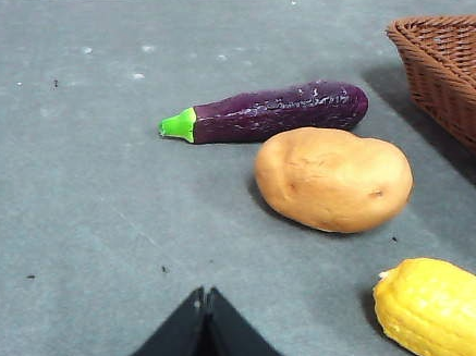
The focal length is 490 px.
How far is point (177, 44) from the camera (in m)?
0.56
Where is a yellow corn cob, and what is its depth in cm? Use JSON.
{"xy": [460, 322], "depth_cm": 22.1}
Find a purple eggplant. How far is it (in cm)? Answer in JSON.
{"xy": [246, 117], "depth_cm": 38.2}
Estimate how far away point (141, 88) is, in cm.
46.7
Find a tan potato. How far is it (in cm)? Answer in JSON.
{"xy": [336, 181], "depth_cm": 27.9}
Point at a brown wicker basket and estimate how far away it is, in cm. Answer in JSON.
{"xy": [456, 77], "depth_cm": 36.3}
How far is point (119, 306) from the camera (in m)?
0.26
